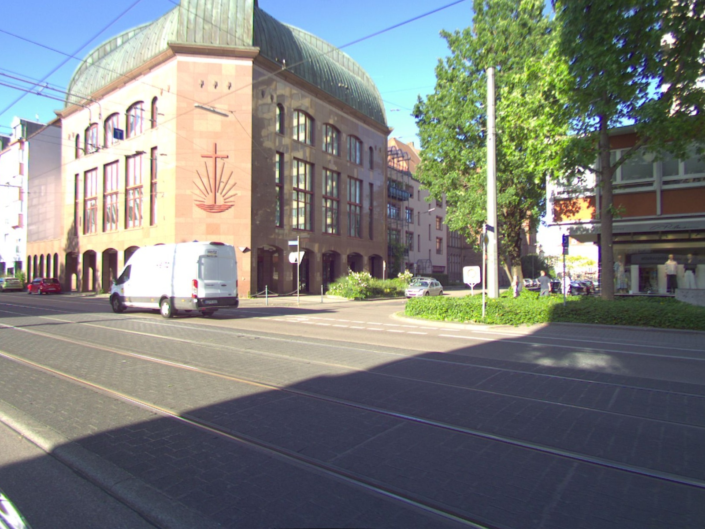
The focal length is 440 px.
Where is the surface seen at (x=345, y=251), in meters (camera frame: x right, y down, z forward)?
(-0.68, -1.08, 38.73)

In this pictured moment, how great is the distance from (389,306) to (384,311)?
4447 millimetres

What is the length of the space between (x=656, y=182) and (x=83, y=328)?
26257 millimetres

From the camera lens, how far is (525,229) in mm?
30862

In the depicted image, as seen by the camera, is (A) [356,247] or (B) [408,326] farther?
(A) [356,247]

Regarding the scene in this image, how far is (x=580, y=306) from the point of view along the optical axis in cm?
1491

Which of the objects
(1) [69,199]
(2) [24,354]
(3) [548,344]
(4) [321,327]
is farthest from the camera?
(1) [69,199]

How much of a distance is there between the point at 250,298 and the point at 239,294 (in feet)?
1.82

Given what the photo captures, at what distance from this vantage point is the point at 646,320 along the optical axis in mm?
13951

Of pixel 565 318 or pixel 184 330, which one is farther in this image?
pixel 565 318

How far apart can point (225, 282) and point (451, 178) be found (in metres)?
17.5

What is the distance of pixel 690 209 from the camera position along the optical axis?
19.2 meters

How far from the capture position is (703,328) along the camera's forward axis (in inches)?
515

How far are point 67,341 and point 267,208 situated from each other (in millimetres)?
22200

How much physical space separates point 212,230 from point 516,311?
2032cm

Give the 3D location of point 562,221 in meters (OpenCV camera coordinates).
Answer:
(10.07, -2.02, 21.71)

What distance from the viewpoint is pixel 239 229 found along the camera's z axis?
94.6ft

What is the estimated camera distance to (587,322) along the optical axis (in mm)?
14658

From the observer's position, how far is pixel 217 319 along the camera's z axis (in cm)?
1571

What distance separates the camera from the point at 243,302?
1507 centimetres

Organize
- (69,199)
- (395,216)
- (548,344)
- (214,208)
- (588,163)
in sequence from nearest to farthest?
(548,344) → (588,163) → (214,208) → (69,199) → (395,216)

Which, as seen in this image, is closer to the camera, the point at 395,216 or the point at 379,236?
the point at 379,236

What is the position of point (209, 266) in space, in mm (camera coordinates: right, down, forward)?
(-4710, 44, 14196)
